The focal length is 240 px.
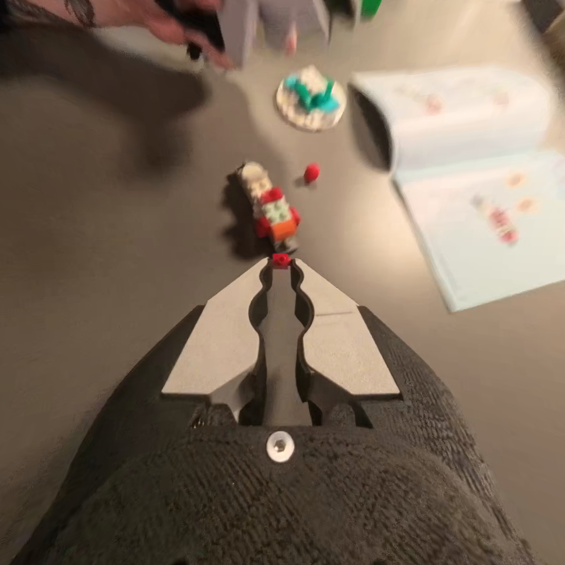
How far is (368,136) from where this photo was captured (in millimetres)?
221

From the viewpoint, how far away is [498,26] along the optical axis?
30.7 centimetres

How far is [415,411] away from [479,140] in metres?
0.273

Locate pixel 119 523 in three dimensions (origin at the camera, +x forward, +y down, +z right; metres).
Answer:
(0.040, 0.041, -0.028)

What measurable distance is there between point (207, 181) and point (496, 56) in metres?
0.387

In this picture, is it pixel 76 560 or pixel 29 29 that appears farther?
pixel 29 29

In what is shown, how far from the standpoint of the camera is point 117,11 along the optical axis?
0.178 m

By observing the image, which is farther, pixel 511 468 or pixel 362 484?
pixel 511 468

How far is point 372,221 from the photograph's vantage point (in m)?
0.194

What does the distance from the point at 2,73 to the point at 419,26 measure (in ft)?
1.386

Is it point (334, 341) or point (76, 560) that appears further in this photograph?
point (334, 341)

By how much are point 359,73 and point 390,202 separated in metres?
0.155

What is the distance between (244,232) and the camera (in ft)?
0.577

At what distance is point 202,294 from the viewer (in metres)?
0.158

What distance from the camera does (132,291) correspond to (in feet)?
0.500

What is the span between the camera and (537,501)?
149mm

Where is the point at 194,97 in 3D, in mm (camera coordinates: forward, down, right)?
(207, -162, -77)
